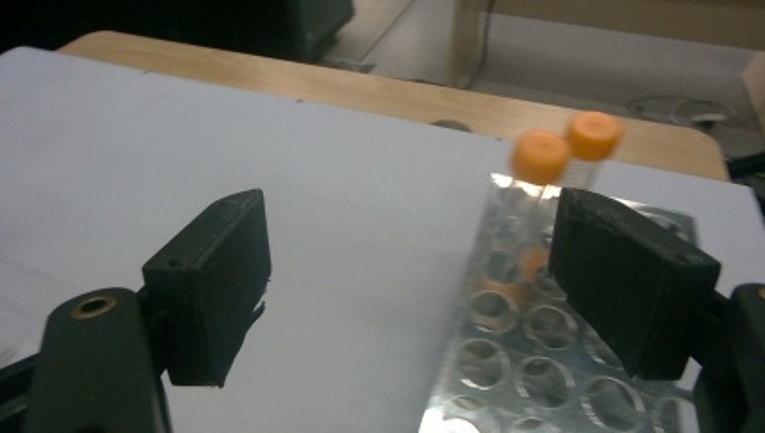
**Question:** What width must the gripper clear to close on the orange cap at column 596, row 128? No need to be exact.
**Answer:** About 2 centimetres

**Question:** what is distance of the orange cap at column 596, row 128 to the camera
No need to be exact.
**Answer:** About 16 centimetres

